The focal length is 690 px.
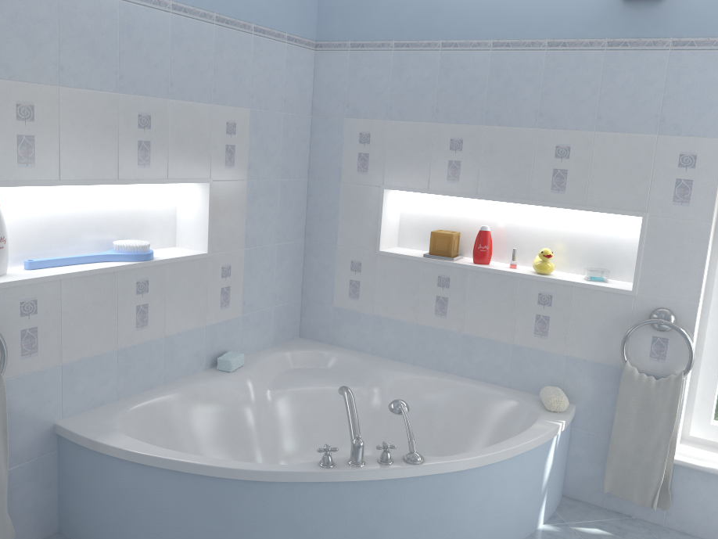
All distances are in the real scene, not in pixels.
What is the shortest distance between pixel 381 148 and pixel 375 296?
76 centimetres

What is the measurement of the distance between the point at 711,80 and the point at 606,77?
402mm

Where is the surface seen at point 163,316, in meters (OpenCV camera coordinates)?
(-0.84, 0.20, 2.99)

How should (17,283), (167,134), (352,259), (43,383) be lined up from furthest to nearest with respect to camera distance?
(352,259) → (167,134) → (43,383) → (17,283)

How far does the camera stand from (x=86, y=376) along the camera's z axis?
2.69m

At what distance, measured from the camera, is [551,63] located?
3.01 metres

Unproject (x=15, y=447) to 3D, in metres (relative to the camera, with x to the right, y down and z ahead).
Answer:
(-1.21, 0.63, 2.47)

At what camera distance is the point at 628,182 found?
115 inches

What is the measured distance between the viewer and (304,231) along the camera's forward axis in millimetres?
3792

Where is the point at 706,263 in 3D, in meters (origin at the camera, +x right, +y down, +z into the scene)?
(1.42, -0.03, 2.82)

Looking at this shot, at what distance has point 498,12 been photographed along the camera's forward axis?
3.11m

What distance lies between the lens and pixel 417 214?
365cm

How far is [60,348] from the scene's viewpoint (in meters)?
2.57

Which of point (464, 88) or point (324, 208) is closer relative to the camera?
point (464, 88)

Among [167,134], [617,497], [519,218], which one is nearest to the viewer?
[167,134]

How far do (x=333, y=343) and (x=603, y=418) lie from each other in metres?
1.44

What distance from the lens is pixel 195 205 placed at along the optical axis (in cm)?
316

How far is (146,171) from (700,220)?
2238 millimetres

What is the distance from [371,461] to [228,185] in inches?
57.6

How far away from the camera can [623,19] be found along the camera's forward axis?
2844mm

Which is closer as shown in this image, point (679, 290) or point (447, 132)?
point (679, 290)

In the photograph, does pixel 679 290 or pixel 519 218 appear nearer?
pixel 679 290

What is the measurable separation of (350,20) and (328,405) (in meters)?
1.93
